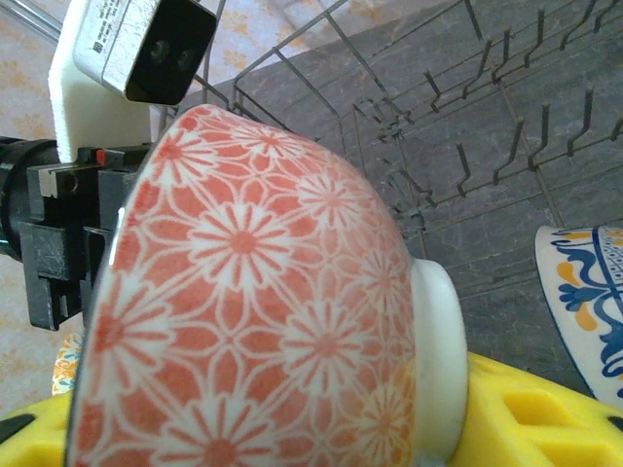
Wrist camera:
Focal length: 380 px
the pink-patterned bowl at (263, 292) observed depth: 2.3 in
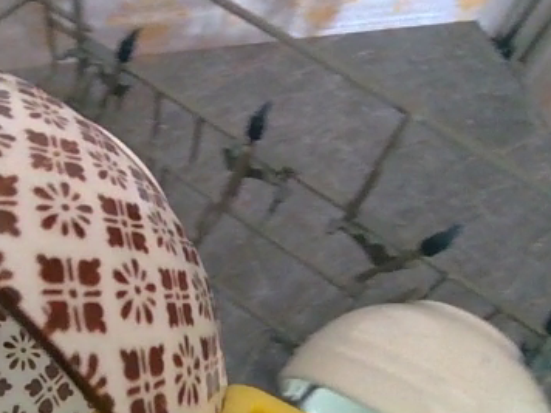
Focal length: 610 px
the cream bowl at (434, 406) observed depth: 8.5 in
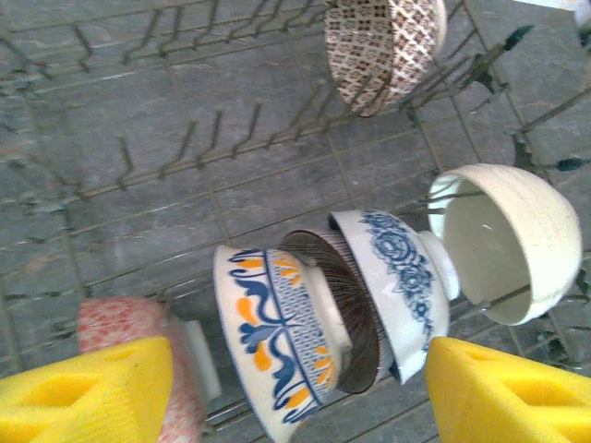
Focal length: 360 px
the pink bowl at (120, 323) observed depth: 7.3 in
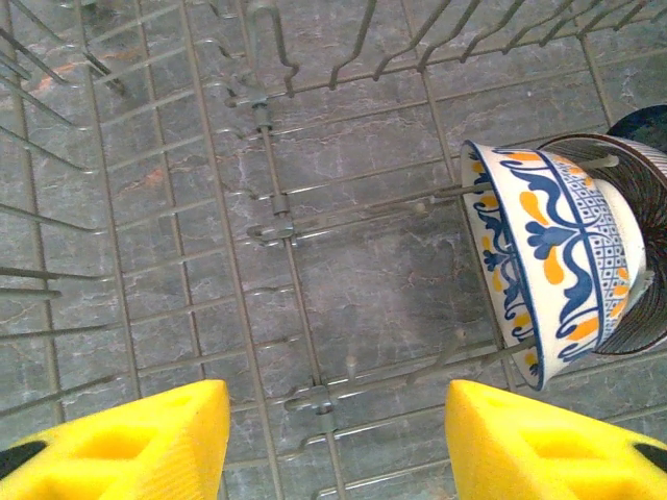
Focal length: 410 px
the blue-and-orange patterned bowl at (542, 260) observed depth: 5.8 in
